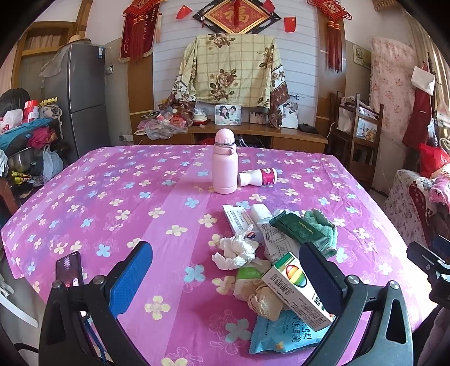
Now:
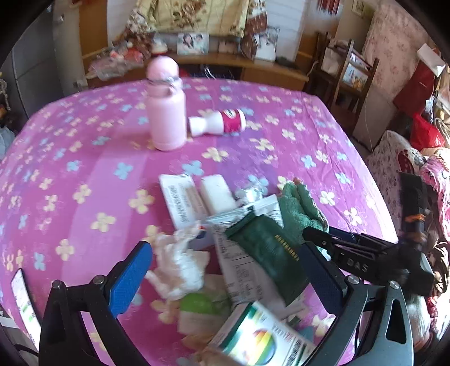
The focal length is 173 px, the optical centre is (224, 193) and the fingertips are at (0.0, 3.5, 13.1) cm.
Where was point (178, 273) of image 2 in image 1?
[240, 246]
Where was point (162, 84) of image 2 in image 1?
[225, 146]
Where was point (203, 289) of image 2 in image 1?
[254, 264]
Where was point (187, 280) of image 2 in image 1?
[246, 250]
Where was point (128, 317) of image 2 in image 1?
[190, 290]
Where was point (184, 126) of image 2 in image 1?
[236, 178]
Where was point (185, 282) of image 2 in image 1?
[245, 251]
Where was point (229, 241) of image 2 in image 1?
[272, 232]
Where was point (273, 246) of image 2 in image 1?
[297, 226]
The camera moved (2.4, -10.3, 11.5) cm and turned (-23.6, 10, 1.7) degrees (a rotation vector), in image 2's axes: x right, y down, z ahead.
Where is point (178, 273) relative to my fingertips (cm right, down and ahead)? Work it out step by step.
In image 1: (240, 246)
Lens distortion: noticeable, but triangulation still works here
Without the rotation = (240, 246) rotated by (23.6, -10, -1.7) degrees = (210, 173)
Disparity in y = 173 - 273 = -100 px
Pixels from centre = 173 - 193 = -20 px
Depth = (focal length * move down - pixels from centre * move ahead) / disparity = (173 * (-10.3) - (-20) * 11.5) / (-100) = (-1781.9 - (-230)) / (-100) = -1551.9 / (-100) = 15.5 cm
Right of the camera: about -4.6 cm
Down from the camera: about 7.9 cm
From the fingertips = (right, down, depth) - fingertips = (-4.6, 7.9, 15.5) - (0.0, 3.5, 13.1) = (-4.6, 4.4, 2.4) cm
If I closed now, would that point be between the fingertips? no
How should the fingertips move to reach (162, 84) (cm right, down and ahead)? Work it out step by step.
In image 1: (225, 146)
Lens distortion: too large to triangulate
Depth: about 20.3 cm
Right of the camera: about -9.0 cm
Down from the camera: about -15.9 cm
From the fingertips = (right, down, depth) - fingertips = (-9.0, -15.9, 20.3) - (0.0, 3.5, 13.1) = (-9.0, -19.4, 7.2) cm
If I closed now, would that point be between the fingertips? no
